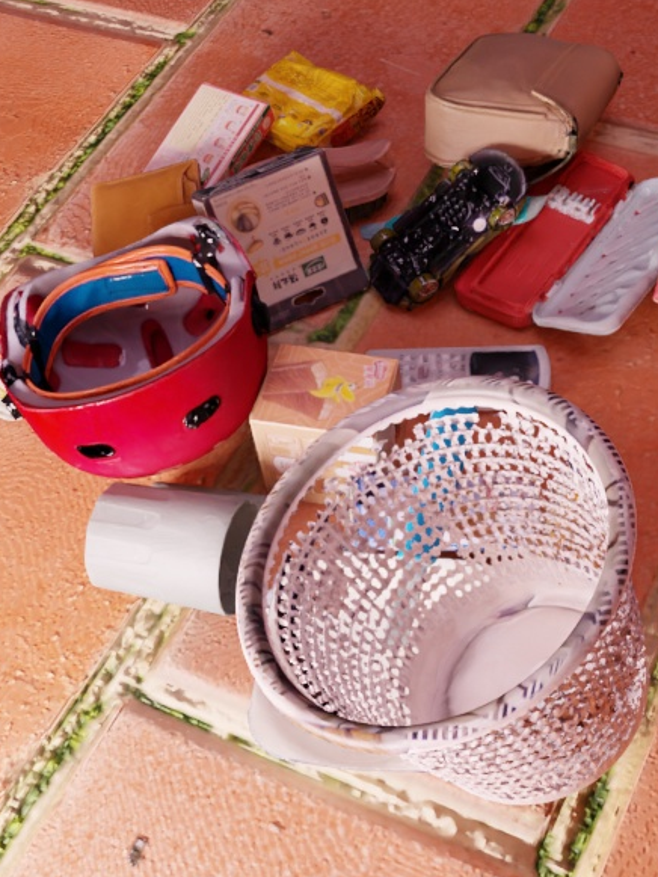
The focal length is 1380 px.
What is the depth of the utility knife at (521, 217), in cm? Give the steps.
Edge pixels: (361, 232), (545, 205)
Physical size across the view ≈ 15.9 cm
Size in the image = √((545 − 361)² + (232 − 205)²) = 186 px
Distance from the camera = focal length × physical size ÷ size in the image = 1380 × 15.9 ÷ 186 = 118.0 cm
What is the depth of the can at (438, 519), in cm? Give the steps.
Edge pixels: (334, 507), (542, 519)
Physical size across the view ≈ 14.8 cm
Size in the image = √((542 − 334)² + (519 − 507)²) = 208 px
Distance from the camera = focal length × physical size ÷ size in the image = 1380 × 14.8 ÷ 208 = 98.2 cm
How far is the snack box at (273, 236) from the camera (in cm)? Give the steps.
Edge pixels: (253, 165), (314, 314)
Physical size across the view ≈ 13.6 cm
Size in the image = √((314 − 253)² + (314 − 165)²) = 161 px
Distance from the camera = focal length × physical size ÷ size in the image = 1380 × 13.6 ÷ 161 = 116.6 cm
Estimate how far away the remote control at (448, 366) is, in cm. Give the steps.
Edge pixels: (368, 353), (547, 351)
Physical size across the view ≈ 14.2 cm
Size in the image = √((547 − 368)² + (353 − 351)²) = 179 px
Distance from the camera = focal length × physical size ÷ size in the image = 1380 × 14.2 ÷ 179 = 109.5 cm
